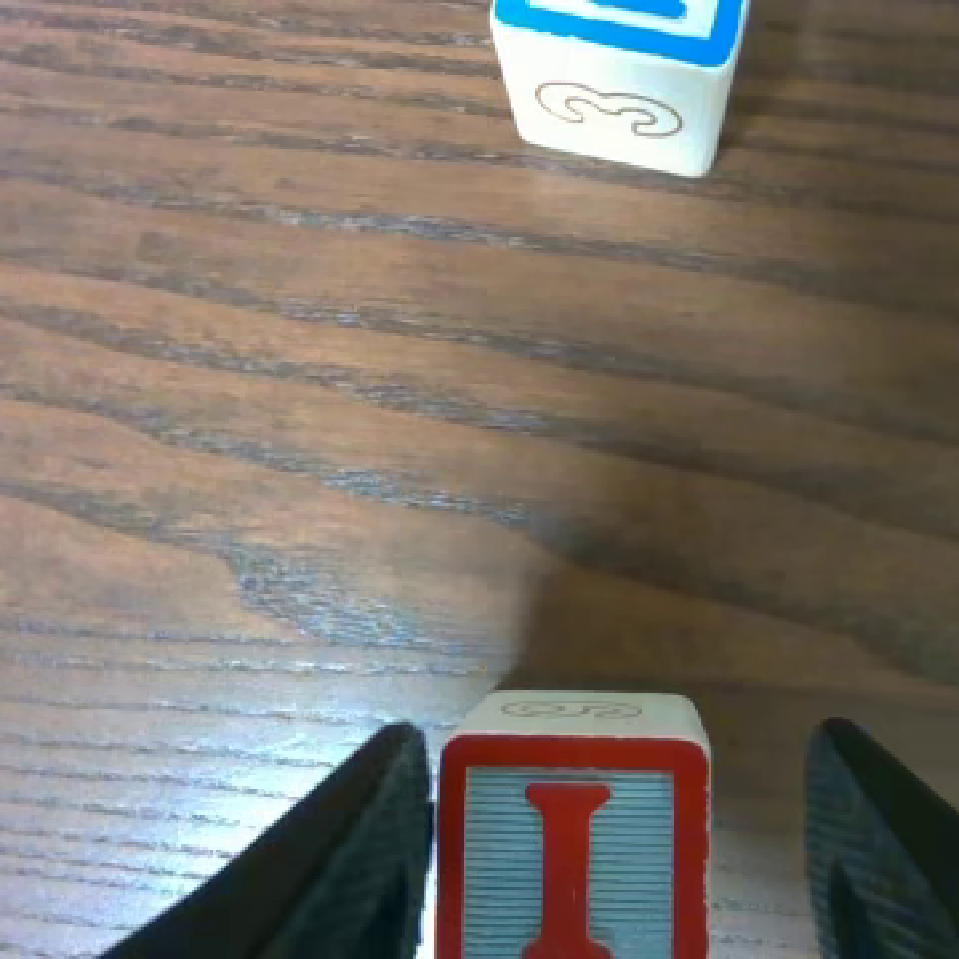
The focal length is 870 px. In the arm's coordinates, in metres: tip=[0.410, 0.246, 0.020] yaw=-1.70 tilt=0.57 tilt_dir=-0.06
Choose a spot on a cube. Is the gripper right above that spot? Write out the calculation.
Cube: at (576, 768)
Spot straight below the gripper: (605, 793)
Error right in the picture ≈ -0.002 m
Error up in the picture ≈ 0.004 m
Picture right, in the arm's axes = (cos(yaw), sin(yaw)) = (cos(-1.70), sin(-1.70)) = (-0.129, -0.992)
Picture up, in the arm's axes = (-sin(yaw), cos(yaw)) = (0.992, -0.129)
Move = error right · picture right + error up · picture up = -0.002 · (-0.129, -0.992) + 0.004 · (0.992, -0.129) = (0.004, 0.001) m
Target = tip + move = (0.410, 0.246) + (0.004, 0.001) = (0.414, 0.247) m
Length of the move = √(0.004² + 0.001²) = 0.004 m
Lined up (within 0.02 m)? 0.004 < 0.02, so yes
